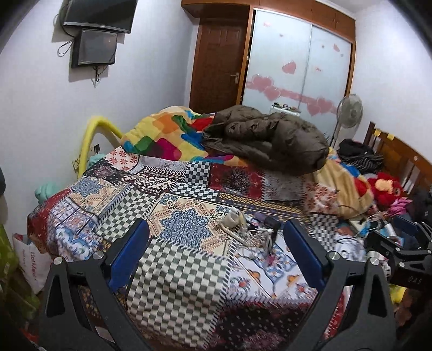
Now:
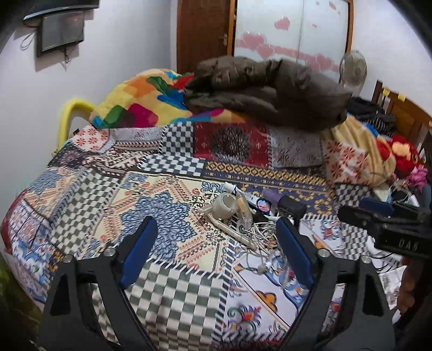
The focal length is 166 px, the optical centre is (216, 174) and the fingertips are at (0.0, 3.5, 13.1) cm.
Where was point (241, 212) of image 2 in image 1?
[241, 224]
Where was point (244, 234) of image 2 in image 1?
[241, 237]
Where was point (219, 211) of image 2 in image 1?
[227, 223]
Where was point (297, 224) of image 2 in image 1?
[275, 234]
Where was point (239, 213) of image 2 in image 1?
[239, 225]
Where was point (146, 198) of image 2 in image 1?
[178, 211]
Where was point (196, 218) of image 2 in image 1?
[212, 226]
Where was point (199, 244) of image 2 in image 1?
[214, 241]
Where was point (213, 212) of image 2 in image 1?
[224, 223]
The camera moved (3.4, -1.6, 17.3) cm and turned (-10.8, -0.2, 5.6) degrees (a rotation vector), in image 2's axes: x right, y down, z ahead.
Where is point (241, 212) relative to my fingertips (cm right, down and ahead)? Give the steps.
Match in image 1: (241, 224)
Lens distortion: too large to triangulate
Depth: about 25.0 cm
Right of the camera: about 3.8 cm
Down from the camera: about 6.0 cm
Offset = (right, down, depth) - fingertips = (3.8, 6.0, 25.0) - (0.0, 3.5, 13.1) = (3.8, 2.5, 11.9) cm
Would closing now pinch that exact spot? no
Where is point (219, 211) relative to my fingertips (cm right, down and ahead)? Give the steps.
Match in image 1: (227, 223)
Lens distortion: too large to triangulate
Depth: about 24.8 cm
Right of the camera: about 0.5 cm
Down from the camera: about 5.7 cm
Offset = (right, down, depth) - fingertips = (0.5, 5.7, 24.8) - (0.0, 3.5, 13.1) = (0.5, 2.2, 11.7) cm
Would closing now pinch that exact spot? no
